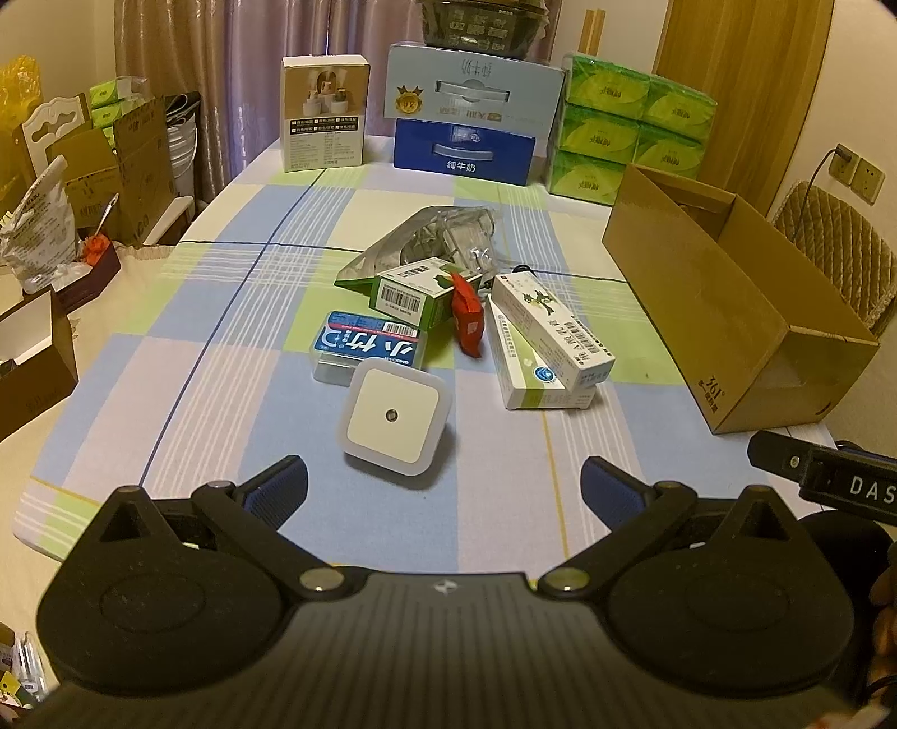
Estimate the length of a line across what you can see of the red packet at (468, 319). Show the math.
True size ≈ 7.0 cm
Edge pixels: (463, 277), (474, 358)
Size in the image = √((474 − 463)² + (358 − 277)²) = 82 px
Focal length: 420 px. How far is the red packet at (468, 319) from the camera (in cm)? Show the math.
Depth = focal length × true size ÷ size in the image = 420 × 7.0 ÷ 82 = 35.9 cm
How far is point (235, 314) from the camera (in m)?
0.361
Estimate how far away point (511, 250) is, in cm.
50.3
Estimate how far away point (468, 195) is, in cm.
60.2
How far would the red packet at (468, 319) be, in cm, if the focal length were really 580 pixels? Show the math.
Depth = focal length × true size ÷ size in the image = 580 × 7.0 ÷ 82 = 49.5 cm
